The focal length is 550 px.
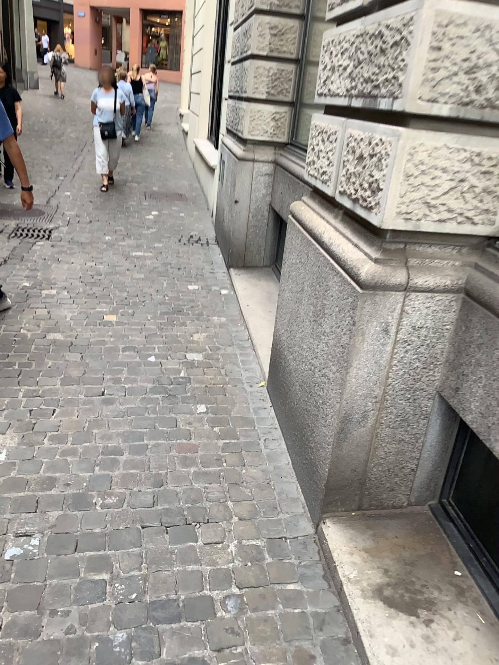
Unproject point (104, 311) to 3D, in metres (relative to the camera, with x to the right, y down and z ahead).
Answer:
(-0.96, -0.09, 3.68)

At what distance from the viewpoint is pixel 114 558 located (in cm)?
176

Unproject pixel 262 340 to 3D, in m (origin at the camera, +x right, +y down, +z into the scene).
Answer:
(0.09, 0.10, 3.50)

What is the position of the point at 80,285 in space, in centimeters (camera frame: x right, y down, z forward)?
(-123, -29, 407)

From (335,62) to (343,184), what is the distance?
48 cm

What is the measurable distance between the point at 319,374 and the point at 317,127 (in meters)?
1.04

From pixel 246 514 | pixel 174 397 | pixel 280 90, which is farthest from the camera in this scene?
pixel 280 90

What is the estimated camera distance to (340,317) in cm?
184

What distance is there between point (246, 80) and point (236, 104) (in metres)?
0.22

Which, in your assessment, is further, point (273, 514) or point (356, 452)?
point (273, 514)

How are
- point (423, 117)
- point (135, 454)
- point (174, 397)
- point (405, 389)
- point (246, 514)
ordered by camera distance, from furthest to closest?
1. point (174, 397)
2. point (135, 454)
3. point (246, 514)
4. point (405, 389)
5. point (423, 117)

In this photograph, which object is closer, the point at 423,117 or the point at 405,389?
the point at 423,117

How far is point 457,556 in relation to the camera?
5.79 ft

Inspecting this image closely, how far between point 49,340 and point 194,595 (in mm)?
1999

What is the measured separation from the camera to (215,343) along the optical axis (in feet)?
11.1

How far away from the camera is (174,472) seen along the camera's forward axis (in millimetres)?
2207

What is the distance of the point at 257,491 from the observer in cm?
215

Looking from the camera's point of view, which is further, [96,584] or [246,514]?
[246,514]

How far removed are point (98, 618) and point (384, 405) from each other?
1060mm

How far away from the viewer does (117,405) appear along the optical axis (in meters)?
2.63

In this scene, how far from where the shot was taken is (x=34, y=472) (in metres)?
2.11

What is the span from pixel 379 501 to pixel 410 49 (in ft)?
4.75

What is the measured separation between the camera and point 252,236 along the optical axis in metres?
4.78
